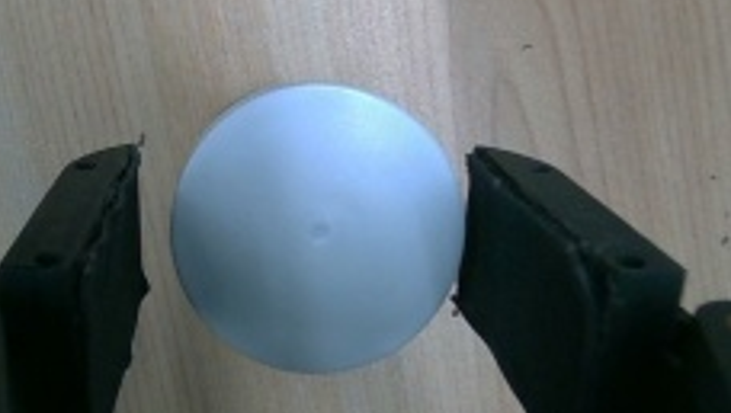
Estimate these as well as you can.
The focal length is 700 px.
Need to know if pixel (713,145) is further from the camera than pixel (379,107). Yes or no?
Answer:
yes
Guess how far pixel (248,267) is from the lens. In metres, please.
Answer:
0.097 m
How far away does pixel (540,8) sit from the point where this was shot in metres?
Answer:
0.152 m
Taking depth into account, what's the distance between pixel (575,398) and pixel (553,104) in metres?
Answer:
0.091 m
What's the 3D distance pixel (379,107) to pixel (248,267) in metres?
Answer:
0.029 m
